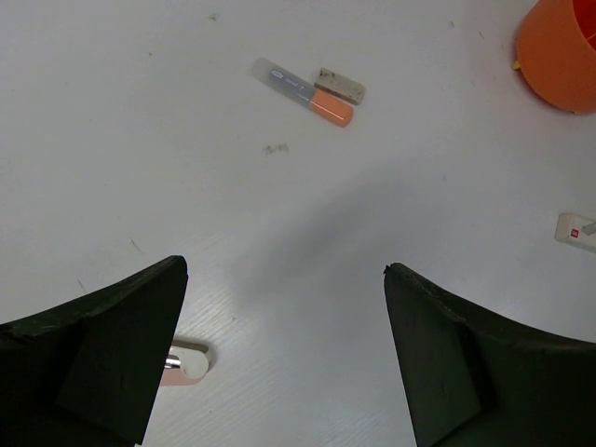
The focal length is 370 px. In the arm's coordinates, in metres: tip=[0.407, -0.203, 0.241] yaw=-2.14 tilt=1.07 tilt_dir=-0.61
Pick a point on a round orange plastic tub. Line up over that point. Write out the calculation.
Round orange plastic tub: at (557, 32)
Going straight down, the gripper lands at: (273, 283)
Offset right in the image: about 0.271 m
Offset up in the image: about 0.245 m
Image right, in the arm's axes = (cos(yaw), sin(yaw)) = (cos(-2.14), sin(-2.14)) = (-0.539, -0.842)
Image up, in the arm's axes = (-sin(yaw), cos(yaw)) = (0.842, -0.539)
Move = offset right * image right + offset up * image up = 0.271 * (-0.539, -0.842) + 0.245 * (0.842, -0.539) = (0.060, -0.360) m
Target = tip + move = (0.407, -0.203) + (0.060, -0.360) = (0.467, -0.563) m
Length of the move = sqrt(0.060^2 + (-0.360)^2) = 0.365 m
Lined up already (within 0.02 m)? 0.365 >= 0.02, so no
